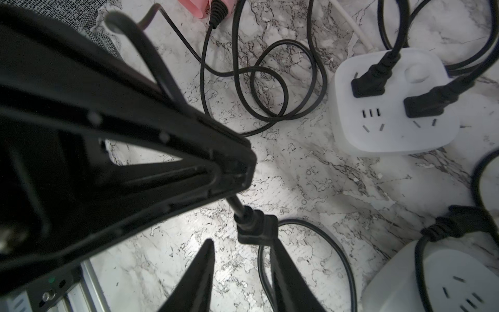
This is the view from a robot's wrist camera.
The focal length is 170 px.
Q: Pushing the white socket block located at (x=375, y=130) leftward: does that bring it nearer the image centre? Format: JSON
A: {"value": "yes"}
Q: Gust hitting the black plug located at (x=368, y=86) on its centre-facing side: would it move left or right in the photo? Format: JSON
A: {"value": "right"}
